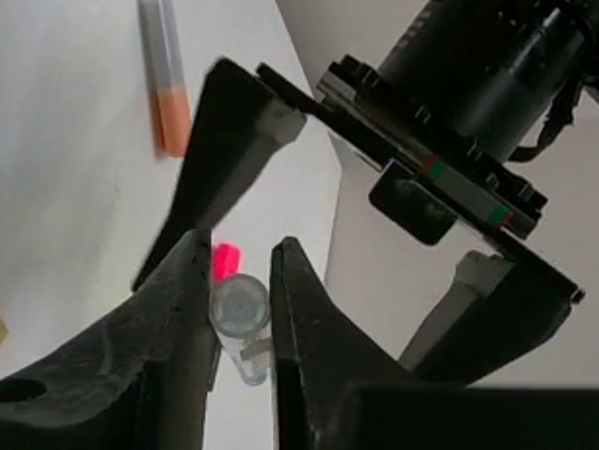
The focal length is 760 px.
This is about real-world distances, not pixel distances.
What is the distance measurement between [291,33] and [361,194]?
0.21m

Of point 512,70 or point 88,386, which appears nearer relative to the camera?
point 88,386

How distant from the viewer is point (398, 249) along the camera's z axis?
85.9 centimetres

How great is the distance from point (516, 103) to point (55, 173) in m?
0.23

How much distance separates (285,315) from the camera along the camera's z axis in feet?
0.34

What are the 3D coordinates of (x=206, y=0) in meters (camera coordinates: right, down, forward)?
(-0.068, -0.164, 0.545)

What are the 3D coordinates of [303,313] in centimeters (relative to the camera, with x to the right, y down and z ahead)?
(0.0, 1.2, 10.3)

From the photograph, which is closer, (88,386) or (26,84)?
(88,386)

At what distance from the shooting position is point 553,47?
252 mm

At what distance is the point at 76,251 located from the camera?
0.40 metres

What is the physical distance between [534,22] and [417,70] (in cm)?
4.1

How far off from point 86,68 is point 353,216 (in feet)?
1.74

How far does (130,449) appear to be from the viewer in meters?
0.07

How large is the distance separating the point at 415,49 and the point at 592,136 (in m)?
0.66

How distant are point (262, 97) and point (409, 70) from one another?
0.05 metres

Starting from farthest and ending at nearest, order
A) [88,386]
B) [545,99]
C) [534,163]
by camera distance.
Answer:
[534,163], [545,99], [88,386]

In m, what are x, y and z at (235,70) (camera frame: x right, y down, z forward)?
(-0.020, -0.049, 0.238)

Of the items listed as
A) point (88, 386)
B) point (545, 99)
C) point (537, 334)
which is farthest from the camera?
point (545, 99)

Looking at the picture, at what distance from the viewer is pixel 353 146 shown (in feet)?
0.93

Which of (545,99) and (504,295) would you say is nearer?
(504,295)

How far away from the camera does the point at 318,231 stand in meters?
0.83

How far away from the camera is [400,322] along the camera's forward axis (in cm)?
81.8

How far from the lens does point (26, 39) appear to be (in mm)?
355
